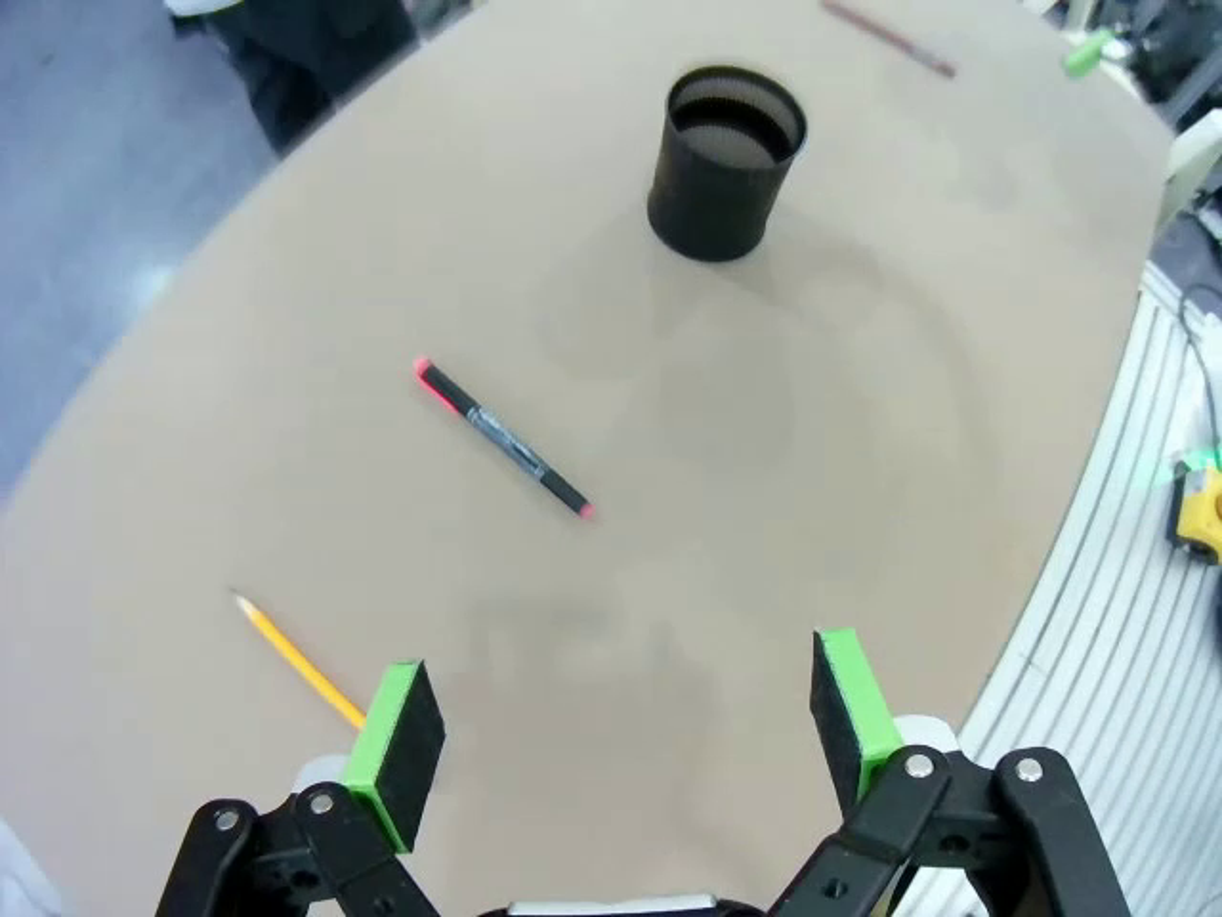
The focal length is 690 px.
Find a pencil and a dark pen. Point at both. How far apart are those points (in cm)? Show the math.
Pencil: pixel (346, 705), depth ≈ 35.4 cm
Dark pen: pixel (434, 381), depth ≈ 39.9 cm
Offset in the image plane ≈ 19.0 cm
Depth offset = 39.9 − 35.4 = 4.5 cm
Straight-line distance = √(offset in the image plane² + depth offset²) = √(19.0² + 4.5²) = 19.5 cm
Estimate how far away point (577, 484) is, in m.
0.40
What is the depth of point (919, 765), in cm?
9.3
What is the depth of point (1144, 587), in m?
0.54
